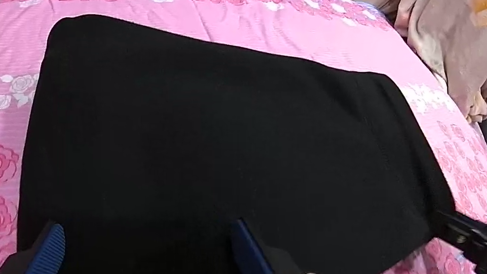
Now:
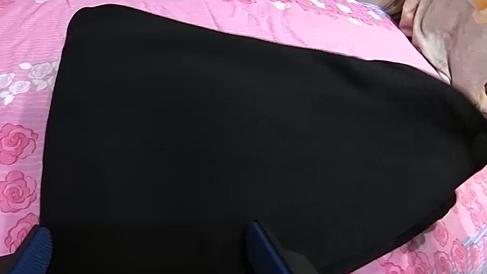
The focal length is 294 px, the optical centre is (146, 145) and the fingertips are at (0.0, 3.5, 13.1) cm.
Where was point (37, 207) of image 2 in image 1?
[18, 235]
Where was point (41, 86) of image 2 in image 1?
[22, 101]
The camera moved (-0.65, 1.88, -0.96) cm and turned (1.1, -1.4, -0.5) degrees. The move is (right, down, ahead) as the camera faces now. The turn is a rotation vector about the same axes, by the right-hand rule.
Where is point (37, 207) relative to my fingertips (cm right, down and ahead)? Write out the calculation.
In image 1: (18, 235)
Lens distortion: too large to triangulate
Depth by eye ≈ 17.3 cm
Right of the camera ≈ -6.8 cm
Down from the camera ≈ 3.9 cm
From the fingertips = (right, down, depth) - fingertips = (-6.8, 3.9, 17.3) - (0.0, 3.5, 13.1) = (-6.8, 0.4, 4.2) cm
Would closing now pinch that exact spot? no
